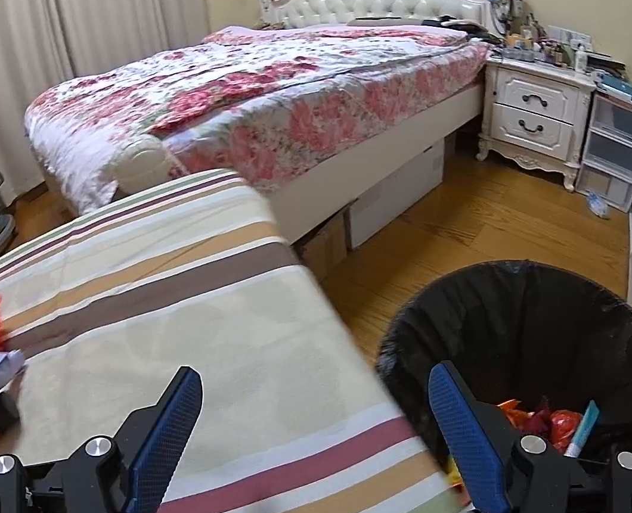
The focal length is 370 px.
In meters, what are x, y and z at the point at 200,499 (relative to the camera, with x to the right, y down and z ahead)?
(-0.048, 0.101, 0.122)

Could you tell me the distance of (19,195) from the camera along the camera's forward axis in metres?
2.03

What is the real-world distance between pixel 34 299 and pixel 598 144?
6.331 ft

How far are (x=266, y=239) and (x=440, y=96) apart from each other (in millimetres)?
1214

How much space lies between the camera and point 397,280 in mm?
1111

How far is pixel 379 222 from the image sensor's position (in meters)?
1.28

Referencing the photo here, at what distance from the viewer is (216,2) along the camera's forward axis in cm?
260.8

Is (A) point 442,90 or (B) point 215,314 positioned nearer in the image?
(B) point 215,314

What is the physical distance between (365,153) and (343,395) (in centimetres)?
91.5

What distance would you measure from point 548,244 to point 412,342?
1205mm

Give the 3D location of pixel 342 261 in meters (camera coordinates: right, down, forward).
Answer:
(0.087, 0.017, 1.196)

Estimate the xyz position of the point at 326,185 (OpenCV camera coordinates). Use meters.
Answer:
(0.026, -0.180, 0.918)

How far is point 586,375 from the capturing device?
0.906 feet

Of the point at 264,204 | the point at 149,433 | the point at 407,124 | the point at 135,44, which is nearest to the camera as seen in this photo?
the point at 149,433

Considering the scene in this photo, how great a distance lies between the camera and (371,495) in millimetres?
122

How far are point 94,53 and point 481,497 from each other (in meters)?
3.05

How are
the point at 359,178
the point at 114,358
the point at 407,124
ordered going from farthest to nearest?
the point at 407,124 > the point at 359,178 > the point at 114,358

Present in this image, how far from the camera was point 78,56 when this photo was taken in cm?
196.3

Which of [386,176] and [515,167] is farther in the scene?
[515,167]

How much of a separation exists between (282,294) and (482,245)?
1.16 m

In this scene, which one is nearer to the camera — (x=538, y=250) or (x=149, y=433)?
(x=149, y=433)

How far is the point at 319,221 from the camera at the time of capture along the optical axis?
3.148ft

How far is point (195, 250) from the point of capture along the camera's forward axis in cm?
26.1
